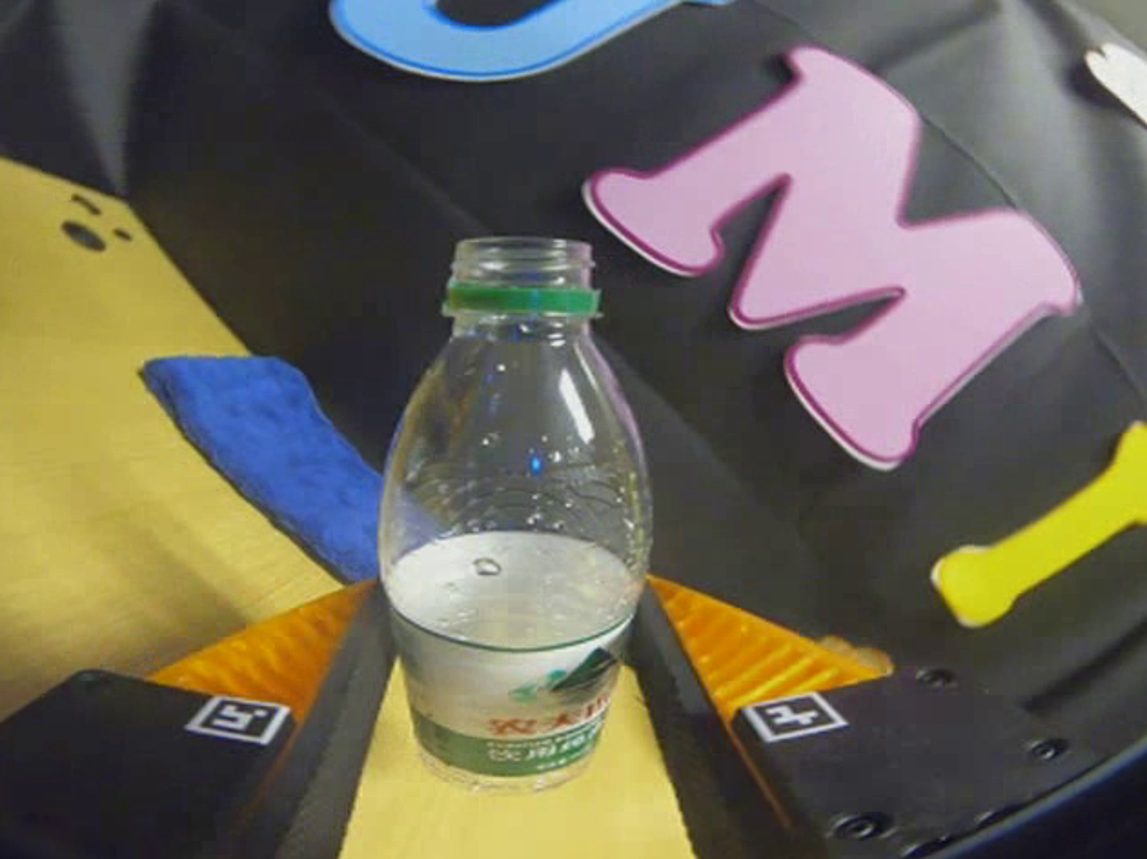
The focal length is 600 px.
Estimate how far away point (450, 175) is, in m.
0.532
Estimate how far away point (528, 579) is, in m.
0.114
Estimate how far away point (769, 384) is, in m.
0.487
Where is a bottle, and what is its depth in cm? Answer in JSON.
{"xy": [519, 494], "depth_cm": 11.4}
